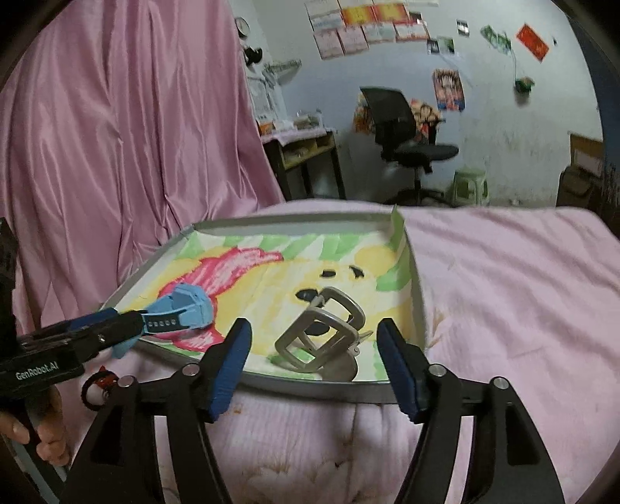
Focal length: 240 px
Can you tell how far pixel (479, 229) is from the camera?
It's 30.4 cm away.

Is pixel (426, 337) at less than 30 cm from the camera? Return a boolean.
True

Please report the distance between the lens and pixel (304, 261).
Maybe 29.4 cm.

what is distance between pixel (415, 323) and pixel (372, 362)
That's roughly 4.4 cm.

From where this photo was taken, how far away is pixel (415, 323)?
It's about 16.7 cm away.

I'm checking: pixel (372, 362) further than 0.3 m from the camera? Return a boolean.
False

